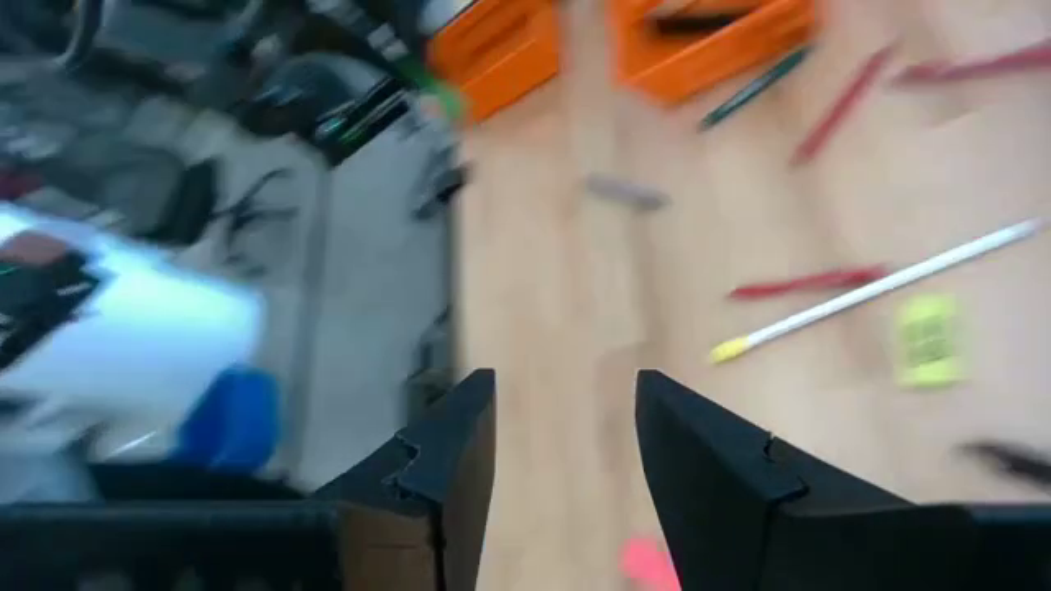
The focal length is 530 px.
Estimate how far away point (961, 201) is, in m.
0.293
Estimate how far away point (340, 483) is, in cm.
6.1
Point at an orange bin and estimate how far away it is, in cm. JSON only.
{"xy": [669, 66], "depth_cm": 38.9}
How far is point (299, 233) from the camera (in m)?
2.825
